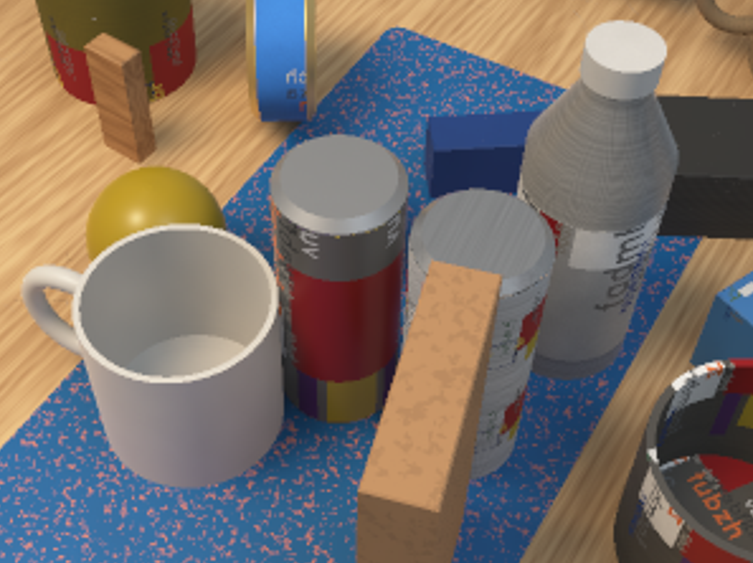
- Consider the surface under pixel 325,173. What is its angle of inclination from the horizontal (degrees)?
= 0
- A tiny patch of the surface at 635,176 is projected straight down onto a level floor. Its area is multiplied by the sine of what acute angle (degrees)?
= 28
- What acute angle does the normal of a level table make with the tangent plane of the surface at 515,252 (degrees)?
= 90
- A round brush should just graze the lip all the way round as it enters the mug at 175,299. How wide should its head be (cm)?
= 8
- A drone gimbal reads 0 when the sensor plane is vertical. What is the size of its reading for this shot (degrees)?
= 50
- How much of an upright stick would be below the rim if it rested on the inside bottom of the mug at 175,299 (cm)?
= 7
